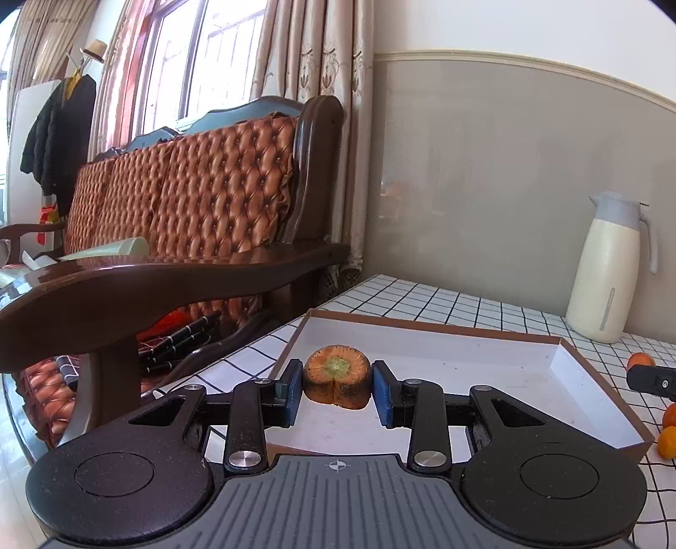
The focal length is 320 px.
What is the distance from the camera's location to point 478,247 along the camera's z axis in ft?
2.068

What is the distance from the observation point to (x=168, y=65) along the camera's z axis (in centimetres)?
125.8

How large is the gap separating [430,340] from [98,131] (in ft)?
6.280

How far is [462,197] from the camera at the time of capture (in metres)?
0.624

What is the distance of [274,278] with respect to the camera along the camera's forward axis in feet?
1.553

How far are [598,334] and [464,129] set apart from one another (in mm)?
496

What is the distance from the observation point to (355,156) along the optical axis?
664mm

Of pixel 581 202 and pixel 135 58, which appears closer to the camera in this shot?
pixel 581 202

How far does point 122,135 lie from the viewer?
1.295 meters

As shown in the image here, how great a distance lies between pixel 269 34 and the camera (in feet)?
2.079

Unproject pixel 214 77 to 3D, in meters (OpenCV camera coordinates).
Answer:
(-0.520, -0.899, 1.031)

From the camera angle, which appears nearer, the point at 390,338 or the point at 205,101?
the point at 390,338

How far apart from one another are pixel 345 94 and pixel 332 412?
2.189 ft

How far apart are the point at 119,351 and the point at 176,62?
1735 millimetres

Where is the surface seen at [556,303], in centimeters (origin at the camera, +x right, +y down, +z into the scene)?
(47.1, 2.5, 56.4)

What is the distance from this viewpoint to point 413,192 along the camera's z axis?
672 millimetres

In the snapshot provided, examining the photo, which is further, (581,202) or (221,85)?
(221,85)

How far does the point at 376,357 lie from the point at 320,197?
0.411 m

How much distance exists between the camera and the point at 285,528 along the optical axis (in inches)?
1.63

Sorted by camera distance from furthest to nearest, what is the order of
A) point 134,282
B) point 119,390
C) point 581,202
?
point 581,202
point 119,390
point 134,282

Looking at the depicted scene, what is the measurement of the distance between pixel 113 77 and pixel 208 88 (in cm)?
75.1

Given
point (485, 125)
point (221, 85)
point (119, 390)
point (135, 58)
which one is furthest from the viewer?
point (135, 58)

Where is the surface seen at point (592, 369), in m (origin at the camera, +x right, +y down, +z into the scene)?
(0.278, 0.085, 0.255)
